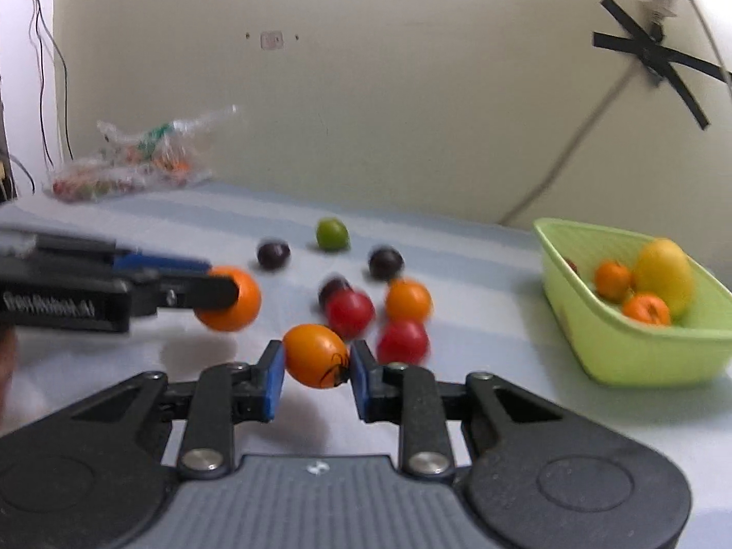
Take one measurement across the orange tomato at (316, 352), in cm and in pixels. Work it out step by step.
Actual size ≈ 2.4 cm
Edges: (313, 324), (321, 389)
Apparent size = √((321 - 313)² + (389 - 324)²) = 65 px
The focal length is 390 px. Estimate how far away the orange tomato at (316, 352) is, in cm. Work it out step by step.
Distance from the camera = focal length · actual size / apparent size = 390 · 2.4 / 65 = 14.4 cm
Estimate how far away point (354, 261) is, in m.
0.34
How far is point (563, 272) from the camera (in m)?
0.20
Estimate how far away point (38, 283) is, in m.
0.11
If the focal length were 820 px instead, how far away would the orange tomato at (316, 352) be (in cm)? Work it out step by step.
Distance from the camera = focal length · actual size / apparent size = 820 · 2.4 / 65 = 30.3 cm
